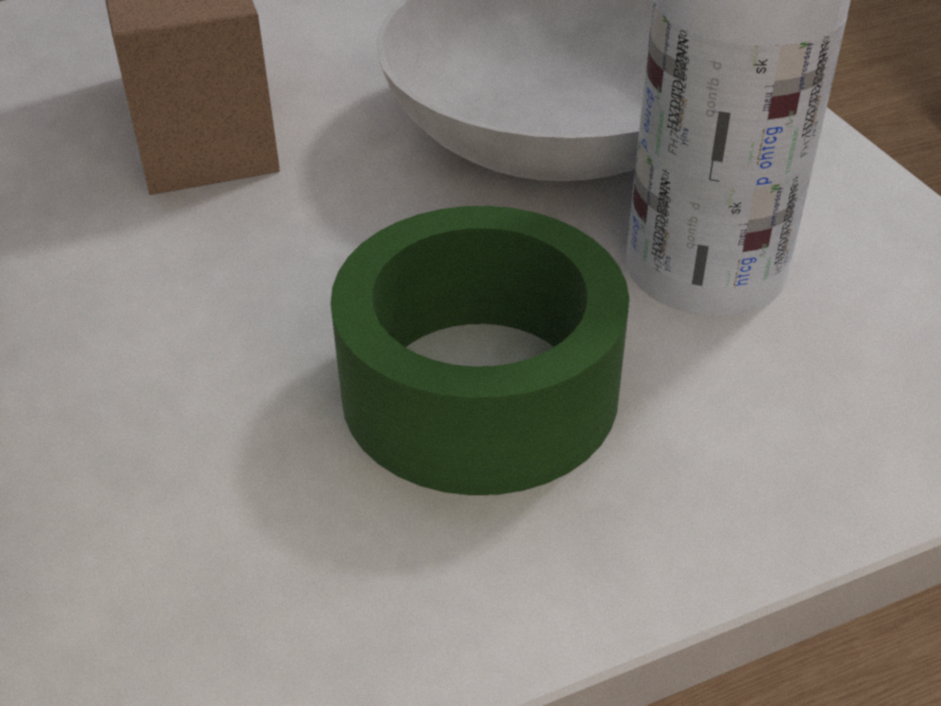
est. distance the box at (195, 90) to the bowl at (523, 81) ... 6.9 in
pixel (482, 657)/the bowl at (523, 81) farther from lens ... The bowl at (523, 81)
estimated depth of the box at (195, 90) ... 20.2 in
pixel (359, 384) camera distance ... 15.6 in
depth separation pixel (483, 578) to pixel (63, 231) ... 5.5 in
distance pixel (359, 384) to pixel (483, 578) ... 3.0 in
depth of pixel (704, 244) ... 17.8 in
pixel (112, 13) camera range ... 19.6 in
